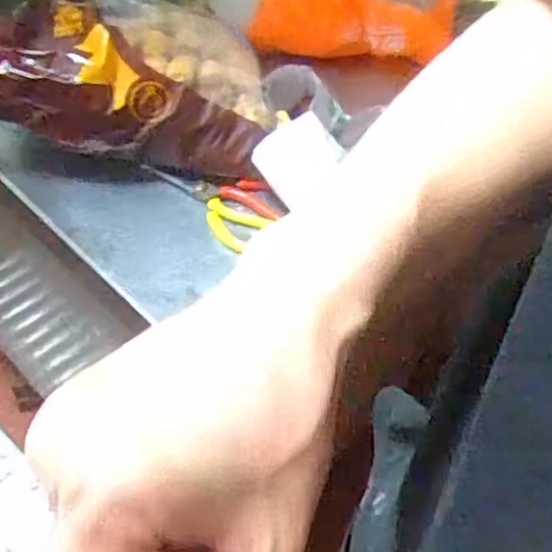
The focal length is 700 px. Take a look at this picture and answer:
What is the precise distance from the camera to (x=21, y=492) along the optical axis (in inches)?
54.95

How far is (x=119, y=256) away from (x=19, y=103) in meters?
0.172

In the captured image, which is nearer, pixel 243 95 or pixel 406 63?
pixel 243 95

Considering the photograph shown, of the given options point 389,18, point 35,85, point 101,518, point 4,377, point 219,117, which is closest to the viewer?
point 101,518

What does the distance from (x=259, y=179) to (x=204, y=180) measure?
5.8 centimetres

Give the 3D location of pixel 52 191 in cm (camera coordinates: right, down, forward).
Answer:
(-22.9, -8.6, 71.3)

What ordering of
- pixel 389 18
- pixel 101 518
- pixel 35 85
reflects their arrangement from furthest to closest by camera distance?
pixel 389 18 → pixel 35 85 → pixel 101 518

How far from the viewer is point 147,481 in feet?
0.627

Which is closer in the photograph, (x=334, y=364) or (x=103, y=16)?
(x=334, y=364)

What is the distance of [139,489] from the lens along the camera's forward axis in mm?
189

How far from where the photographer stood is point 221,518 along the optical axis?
7.96 inches

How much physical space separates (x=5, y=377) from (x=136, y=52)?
1.091 metres

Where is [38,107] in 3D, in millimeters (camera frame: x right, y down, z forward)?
(-226, -160, 657)

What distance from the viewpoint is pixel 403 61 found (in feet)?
3.023

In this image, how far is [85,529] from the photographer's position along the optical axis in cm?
18.7

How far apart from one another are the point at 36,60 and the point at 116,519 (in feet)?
1.793

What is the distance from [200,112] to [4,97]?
18.4cm

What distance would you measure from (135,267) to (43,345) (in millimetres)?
1001

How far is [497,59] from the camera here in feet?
1.103

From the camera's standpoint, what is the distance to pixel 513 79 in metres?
0.333

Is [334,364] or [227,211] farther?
[227,211]

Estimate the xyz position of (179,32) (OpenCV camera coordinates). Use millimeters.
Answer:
(-97, -244, 693)

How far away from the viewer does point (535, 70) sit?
32.8cm
